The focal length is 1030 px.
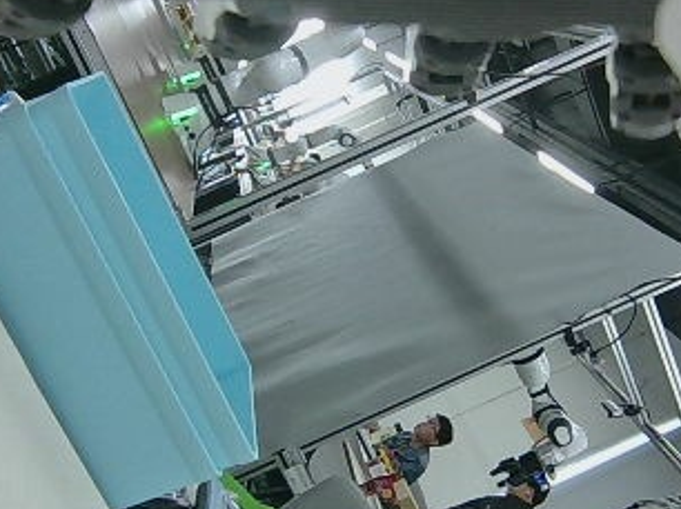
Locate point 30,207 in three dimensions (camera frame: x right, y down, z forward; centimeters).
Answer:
(-21.5, -3.2, 71.4)

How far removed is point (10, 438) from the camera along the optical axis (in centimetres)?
64.3

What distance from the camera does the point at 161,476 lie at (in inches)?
30.52

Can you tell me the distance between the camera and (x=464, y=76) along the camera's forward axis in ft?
0.53

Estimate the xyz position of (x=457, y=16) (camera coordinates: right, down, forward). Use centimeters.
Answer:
(1.0, -2.1, 9.0)

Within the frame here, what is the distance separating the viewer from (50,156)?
2.322 ft

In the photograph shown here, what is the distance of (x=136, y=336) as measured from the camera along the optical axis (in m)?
0.74

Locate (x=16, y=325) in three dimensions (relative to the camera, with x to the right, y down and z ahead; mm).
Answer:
(-232, 51, 738)

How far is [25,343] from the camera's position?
74.2cm

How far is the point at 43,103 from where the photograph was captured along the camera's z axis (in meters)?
0.70

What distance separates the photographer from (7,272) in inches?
28.65

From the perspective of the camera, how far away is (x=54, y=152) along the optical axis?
0.71m
